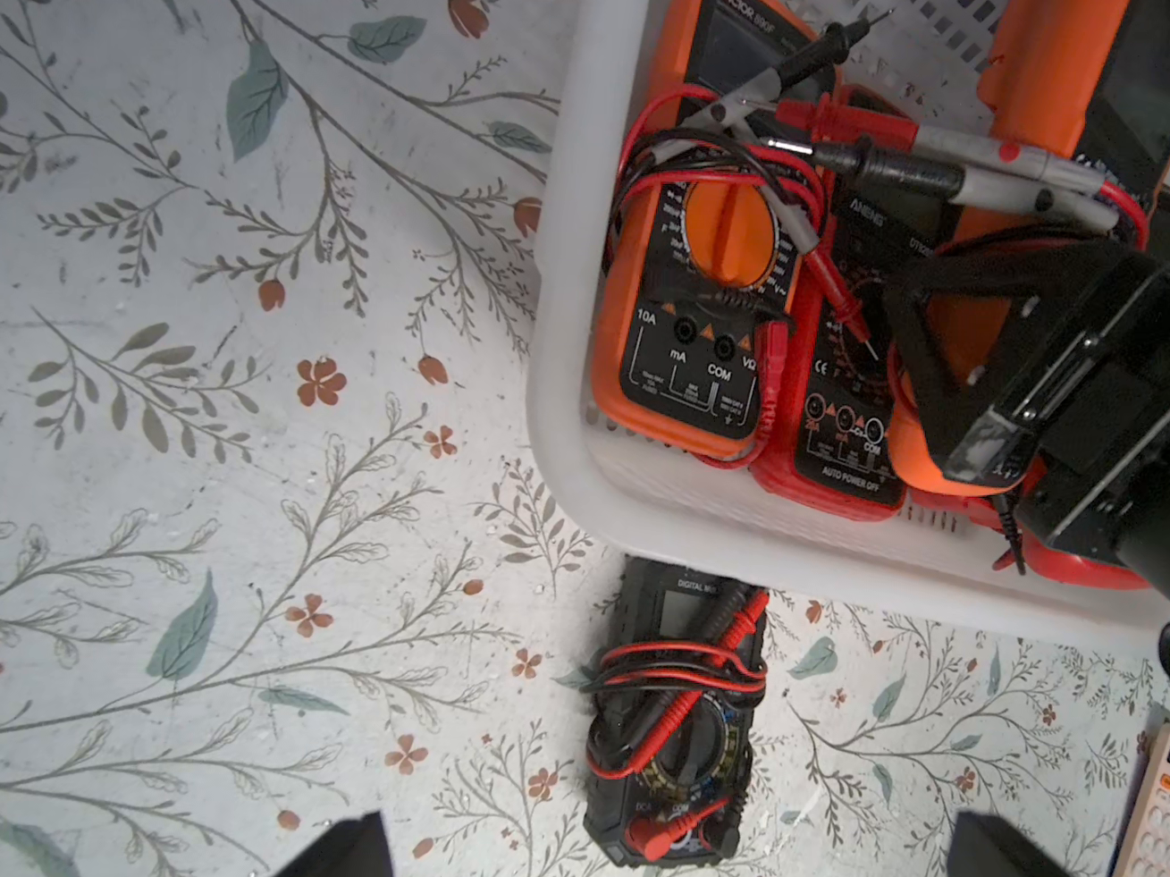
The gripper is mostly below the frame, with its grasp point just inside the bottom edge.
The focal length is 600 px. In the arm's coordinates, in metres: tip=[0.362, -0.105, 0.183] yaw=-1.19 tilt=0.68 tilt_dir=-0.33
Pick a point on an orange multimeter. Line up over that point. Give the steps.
Orange multimeter: at (1104, 72)
Where the gripper would land: (467, 652)
Offset right in the image ≈ 0.179 m
Offset up in the image ≈ 0.190 m
Image right, in the arm's axes = (cos(yaw), sin(yaw)) = (cos(-1.19), sin(-1.19)) = (0.372, -0.928)
Image up, in the arm's axes = (-sin(yaw), cos(yaw)) = (0.928, 0.372)
Move = offset right · image right + offset up · image up = 0.179 · (0.372, -0.928) + 0.190 · (0.928, 0.372) = (0.243, -0.095) m
New position = tip + move = (0.362, -0.105) + (0.243, -0.095) = (0.605, -0.200) m
Distance to move = √(0.243² + (-0.095)²) = 0.261 m
Lined up to begin with (within 0.02 m)? 0.261 ≥ 0.02, so no
